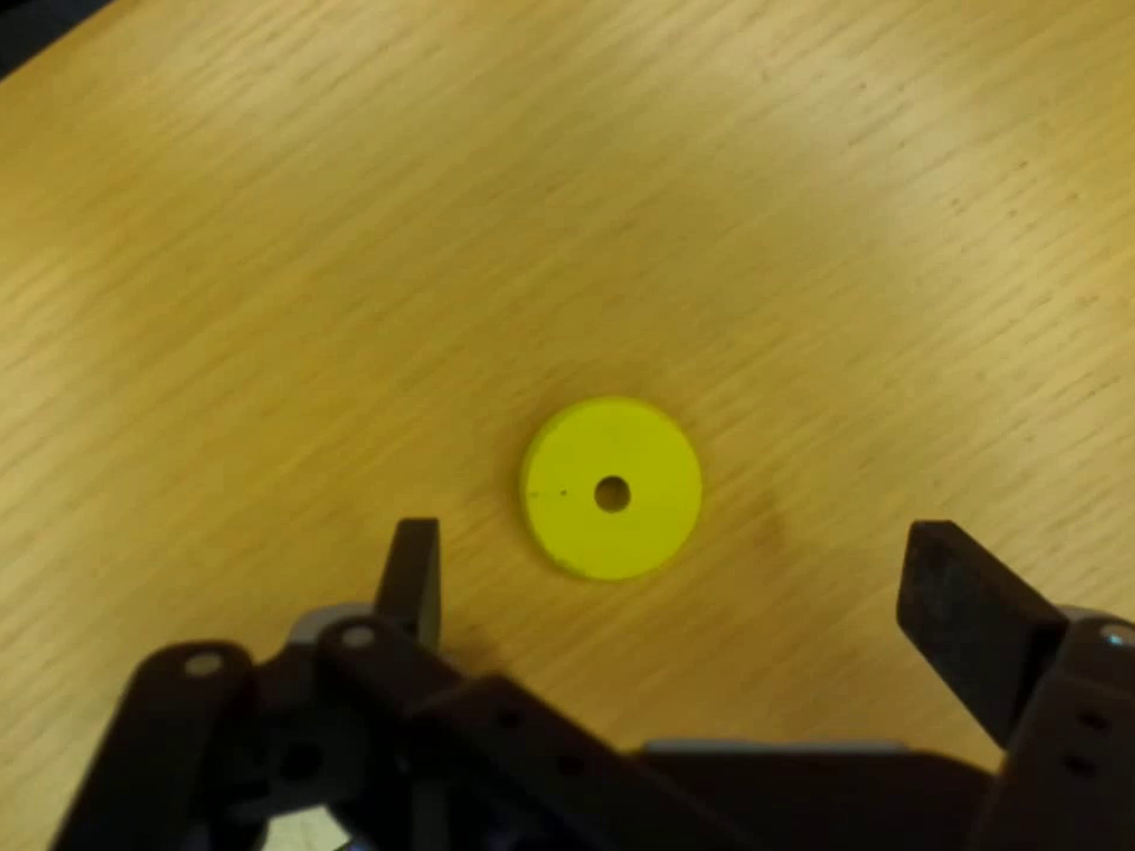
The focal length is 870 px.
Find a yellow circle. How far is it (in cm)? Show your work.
Position in the image: (611, 534)
Edge pixels: (522, 503), (702, 473)
Span in the image = √((702 - 522)² + (503 - 473)²) = 182 px
Physical span ≈ 3.7 cm
Depth = focal length · physical span / span in the image = 870 · 3.7 / 182 = 17.7 cm
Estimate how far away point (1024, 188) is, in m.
0.181
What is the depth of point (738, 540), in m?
0.187
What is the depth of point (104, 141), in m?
0.169
